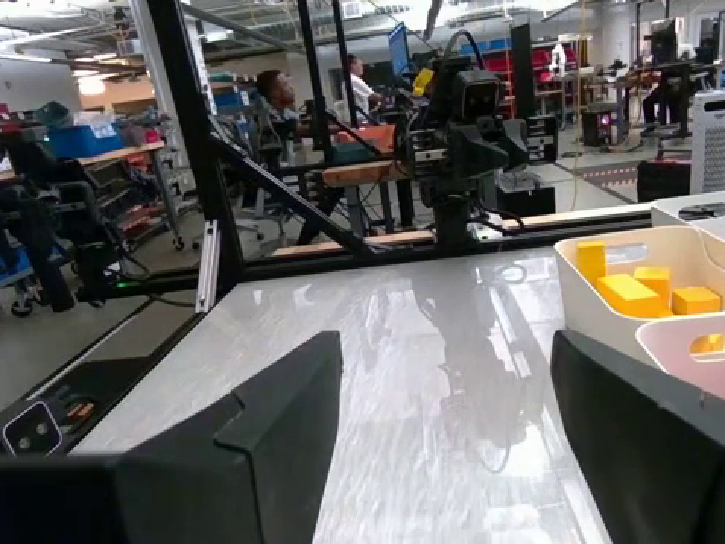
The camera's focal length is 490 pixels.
Question: I need to know: is the spot at pixel (569,480) nearer the camera than the spot at pixel (347,400) is? Yes or no?
Answer: yes

Question: What is the distance between the camera and the spot at pixel (167,371), in meters? Roughly is fine.
Answer: roughly 0.6 m

Question: Depth estimate for the spot at pixel (633,60), please. Use meters. Roughly is fine.
Answer: roughly 3.9 m

